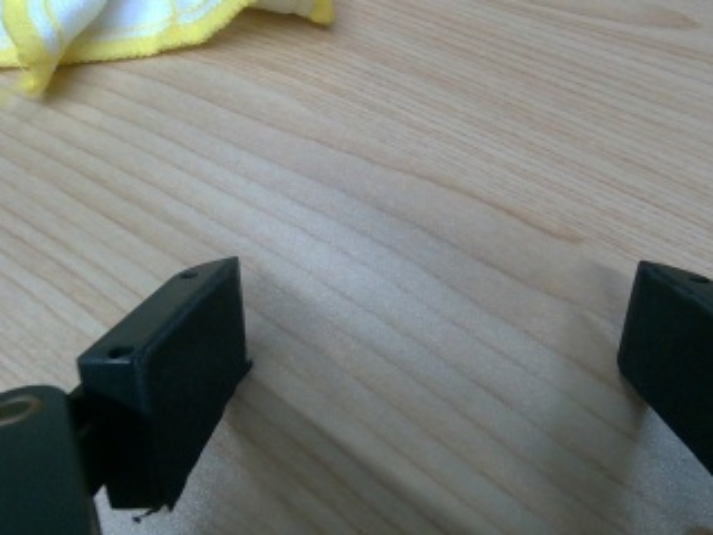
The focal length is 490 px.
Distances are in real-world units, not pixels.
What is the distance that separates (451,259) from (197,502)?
7.1cm

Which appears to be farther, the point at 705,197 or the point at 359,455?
the point at 705,197

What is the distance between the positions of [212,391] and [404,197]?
0.07m

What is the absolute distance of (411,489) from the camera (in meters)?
0.09

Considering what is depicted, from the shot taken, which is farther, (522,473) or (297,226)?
(297,226)

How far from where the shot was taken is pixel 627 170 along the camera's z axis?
0.12m

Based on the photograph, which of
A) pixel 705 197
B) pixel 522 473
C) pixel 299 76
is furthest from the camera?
pixel 299 76

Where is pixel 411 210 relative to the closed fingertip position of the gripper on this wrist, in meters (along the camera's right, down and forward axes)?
(-0.002, -0.020, 0.006)

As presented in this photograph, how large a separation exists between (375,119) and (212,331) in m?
0.08

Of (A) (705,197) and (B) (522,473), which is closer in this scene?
(B) (522,473)

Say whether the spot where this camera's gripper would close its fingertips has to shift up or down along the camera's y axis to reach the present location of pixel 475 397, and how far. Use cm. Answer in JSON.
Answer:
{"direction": "down", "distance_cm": 2.0}

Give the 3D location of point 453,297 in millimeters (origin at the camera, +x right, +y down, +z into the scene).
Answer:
(22, 7, 107)

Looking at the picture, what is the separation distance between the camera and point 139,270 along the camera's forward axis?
11.4cm

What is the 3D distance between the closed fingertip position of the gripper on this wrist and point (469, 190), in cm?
3.0

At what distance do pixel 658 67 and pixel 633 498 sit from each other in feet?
0.40

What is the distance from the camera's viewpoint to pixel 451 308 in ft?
0.35

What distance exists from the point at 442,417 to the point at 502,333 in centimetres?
2.2

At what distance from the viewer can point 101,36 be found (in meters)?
0.15

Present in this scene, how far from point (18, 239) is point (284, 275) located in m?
0.07

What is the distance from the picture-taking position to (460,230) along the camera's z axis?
115 mm

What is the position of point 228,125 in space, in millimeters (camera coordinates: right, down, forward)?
(-35, -39, 134)

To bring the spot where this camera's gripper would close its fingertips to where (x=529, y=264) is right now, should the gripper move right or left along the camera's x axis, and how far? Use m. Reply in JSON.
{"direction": "right", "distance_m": 0.024}

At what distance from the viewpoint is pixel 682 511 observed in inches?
3.33

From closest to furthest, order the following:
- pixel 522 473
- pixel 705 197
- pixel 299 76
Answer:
pixel 522 473
pixel 705 197
pixel 299 76

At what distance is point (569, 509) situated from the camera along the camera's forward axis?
0.282ft

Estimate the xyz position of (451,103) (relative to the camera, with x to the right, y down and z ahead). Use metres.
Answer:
(0.027, -0.046, 0.134)

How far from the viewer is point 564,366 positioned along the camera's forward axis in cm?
9.8
